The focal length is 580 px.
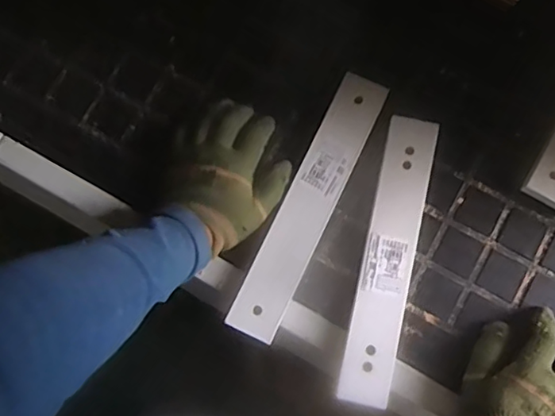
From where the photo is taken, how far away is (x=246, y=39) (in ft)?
2.194

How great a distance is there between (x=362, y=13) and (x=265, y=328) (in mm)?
366

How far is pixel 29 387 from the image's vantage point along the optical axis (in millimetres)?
357

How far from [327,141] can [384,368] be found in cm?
23.9

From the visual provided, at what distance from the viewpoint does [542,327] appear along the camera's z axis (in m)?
0.547

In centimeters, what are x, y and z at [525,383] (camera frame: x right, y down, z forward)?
(22.6, 16.1, 52.1)

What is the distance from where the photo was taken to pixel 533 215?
1.988 ft

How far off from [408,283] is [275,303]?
136 mm

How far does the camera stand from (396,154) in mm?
610

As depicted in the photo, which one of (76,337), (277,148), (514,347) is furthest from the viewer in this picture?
(277,148)

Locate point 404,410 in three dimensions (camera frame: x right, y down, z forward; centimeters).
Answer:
(12.7, 20.2, 57.4)

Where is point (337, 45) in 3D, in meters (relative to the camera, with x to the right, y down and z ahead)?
(0.068, -0.182, 0.650)

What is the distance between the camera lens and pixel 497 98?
2.095 ft

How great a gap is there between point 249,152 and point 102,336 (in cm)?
24.7

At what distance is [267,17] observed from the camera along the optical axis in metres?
0.671

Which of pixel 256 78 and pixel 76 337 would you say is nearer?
pixel 76 337

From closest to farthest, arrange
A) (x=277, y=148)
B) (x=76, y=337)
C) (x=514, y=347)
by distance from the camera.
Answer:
(x=76, y=337) < (x=514, y=347) < (x=277, y=148)

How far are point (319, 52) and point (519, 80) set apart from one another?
0.741 ft

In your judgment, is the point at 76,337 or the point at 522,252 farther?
the point at 522,252

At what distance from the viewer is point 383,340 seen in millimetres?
571

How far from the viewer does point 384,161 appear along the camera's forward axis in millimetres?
611

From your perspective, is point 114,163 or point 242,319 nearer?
point 242,319

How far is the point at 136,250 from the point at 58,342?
126mm
